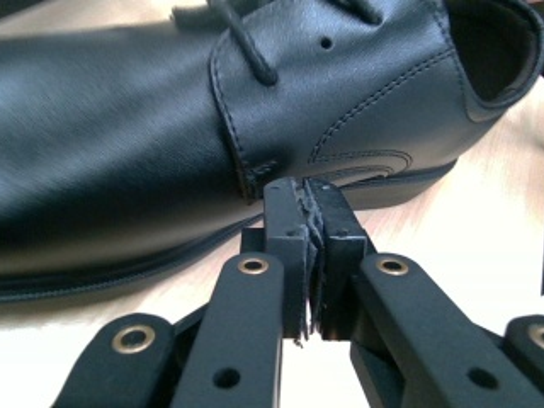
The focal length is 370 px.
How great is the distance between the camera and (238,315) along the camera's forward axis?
61mm

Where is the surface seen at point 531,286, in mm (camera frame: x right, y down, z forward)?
(159, 51, 230)

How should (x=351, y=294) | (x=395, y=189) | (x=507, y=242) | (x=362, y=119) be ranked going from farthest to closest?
(x=507, y=242) → (x=395, y=189) → (x=362, y=119) → (x=351, y=294)

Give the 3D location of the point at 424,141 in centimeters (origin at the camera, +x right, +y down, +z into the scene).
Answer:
(6.2, -2.5, 15.2)

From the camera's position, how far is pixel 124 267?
138mm

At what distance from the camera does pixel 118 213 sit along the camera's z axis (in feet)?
0.39

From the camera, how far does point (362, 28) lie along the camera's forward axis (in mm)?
126

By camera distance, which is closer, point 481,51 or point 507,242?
point 481,51

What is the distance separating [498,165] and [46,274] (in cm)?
29.7

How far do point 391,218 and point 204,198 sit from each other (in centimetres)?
12.1

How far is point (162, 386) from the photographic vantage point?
54mm

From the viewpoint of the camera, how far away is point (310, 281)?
0.09 meters

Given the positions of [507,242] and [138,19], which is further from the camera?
[507,242]

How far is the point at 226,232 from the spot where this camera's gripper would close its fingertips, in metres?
0.05

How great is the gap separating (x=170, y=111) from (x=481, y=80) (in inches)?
5.38

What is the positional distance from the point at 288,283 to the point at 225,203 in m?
0.06

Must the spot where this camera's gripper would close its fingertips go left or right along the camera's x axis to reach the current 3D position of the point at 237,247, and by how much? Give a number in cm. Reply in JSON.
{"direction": "left", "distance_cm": 2.2}

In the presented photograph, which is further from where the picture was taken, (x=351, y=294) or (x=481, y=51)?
(x=481, y=51)

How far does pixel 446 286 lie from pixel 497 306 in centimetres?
3.6

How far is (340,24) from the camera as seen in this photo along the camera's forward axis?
125 millimetres

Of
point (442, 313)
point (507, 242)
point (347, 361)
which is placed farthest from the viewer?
point (507, 242)

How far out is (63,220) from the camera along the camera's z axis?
11.2 cm

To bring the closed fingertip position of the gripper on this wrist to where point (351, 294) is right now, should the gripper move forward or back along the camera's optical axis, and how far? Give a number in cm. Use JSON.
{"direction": "back", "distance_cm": 2.7}

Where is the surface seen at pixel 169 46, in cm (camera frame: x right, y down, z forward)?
(-3.5, -5.3, 12.3)

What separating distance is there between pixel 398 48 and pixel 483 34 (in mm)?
61

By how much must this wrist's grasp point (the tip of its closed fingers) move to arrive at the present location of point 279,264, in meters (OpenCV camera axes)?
(-0.005, 0.010, -0.038)

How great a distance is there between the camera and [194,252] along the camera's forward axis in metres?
0.15
